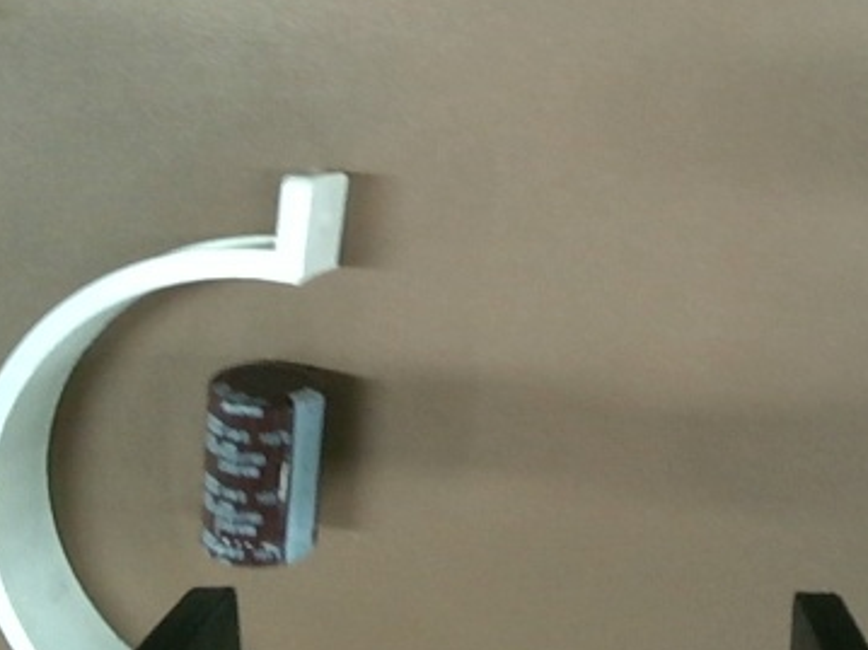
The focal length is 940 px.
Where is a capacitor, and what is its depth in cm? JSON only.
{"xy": [259, 462], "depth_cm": 23.0}
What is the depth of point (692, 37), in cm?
22.4
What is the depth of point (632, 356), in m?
0.25
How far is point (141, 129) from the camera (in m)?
0.24
